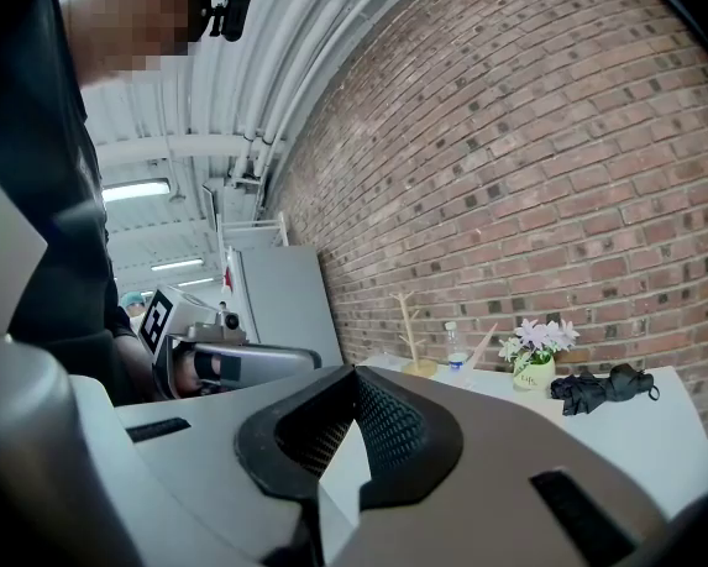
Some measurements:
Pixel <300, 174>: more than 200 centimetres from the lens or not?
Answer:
No
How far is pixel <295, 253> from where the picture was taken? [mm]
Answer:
Maybe 1171 millimetres.
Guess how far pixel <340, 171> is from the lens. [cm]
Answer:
It's 99.1 centimetres away.
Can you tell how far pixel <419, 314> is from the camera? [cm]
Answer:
77.4 centimetres.
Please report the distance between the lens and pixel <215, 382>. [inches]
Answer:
5.0 inches, roughly.
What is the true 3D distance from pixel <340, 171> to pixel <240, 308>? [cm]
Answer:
Around 98.6 centimetres.
